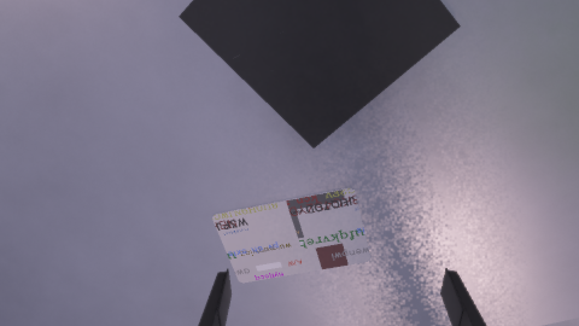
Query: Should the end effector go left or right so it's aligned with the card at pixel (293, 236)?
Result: left
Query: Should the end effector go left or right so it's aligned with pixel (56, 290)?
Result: left
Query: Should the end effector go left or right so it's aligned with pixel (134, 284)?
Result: left
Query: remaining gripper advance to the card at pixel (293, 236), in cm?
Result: 7.9
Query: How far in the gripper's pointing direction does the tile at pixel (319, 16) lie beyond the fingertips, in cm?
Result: 7.9
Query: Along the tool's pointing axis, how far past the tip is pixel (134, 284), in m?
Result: 0.082
